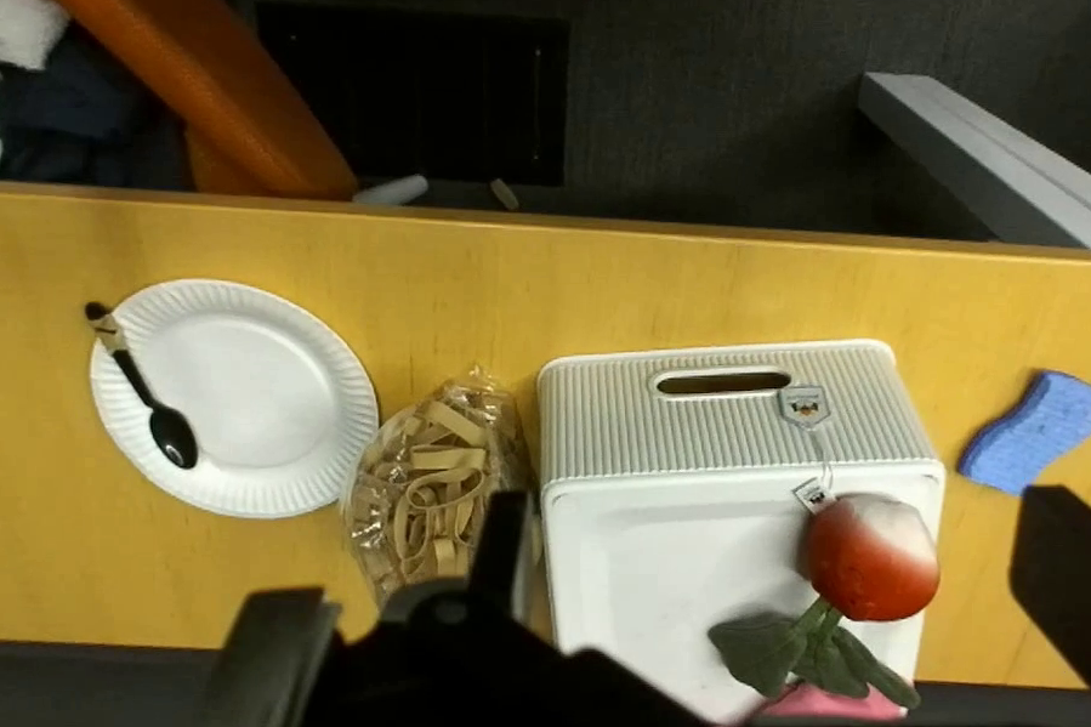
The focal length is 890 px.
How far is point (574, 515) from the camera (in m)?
0.59
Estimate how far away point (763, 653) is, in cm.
62.6
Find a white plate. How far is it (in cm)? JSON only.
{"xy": [244, 359], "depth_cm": 70.0}
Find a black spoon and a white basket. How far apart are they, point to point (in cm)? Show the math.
Black spoon: pixel (168, 424), depth ≈ 72.4 cm
White basket: pixel (675, 469), depth ≈ 58.6 cm
Gap in the image plane ≈ 40.4 cm
Depth gap = 72.4 − 58.6 = 13.8 cm
Straight-line distance = √(gap in the image plane² + depth gap²) = √(40.4² + 13.8²) = 42.7 cm
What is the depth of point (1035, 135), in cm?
149.7
